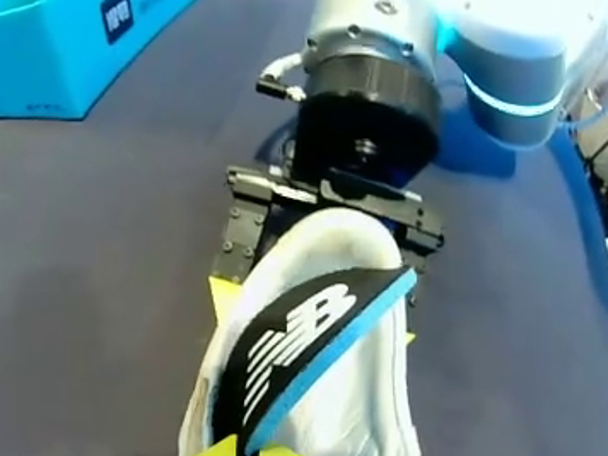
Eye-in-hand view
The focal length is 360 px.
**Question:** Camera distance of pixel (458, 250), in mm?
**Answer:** ~295 mm

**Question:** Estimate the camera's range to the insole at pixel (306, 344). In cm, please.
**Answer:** ~9.9 cm

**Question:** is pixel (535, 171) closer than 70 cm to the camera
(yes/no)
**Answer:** Yes

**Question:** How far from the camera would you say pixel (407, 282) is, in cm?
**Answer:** ~11.4 cm

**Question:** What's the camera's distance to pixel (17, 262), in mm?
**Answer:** ~217 mm

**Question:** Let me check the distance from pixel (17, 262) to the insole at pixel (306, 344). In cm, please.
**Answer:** ~25.1 cm

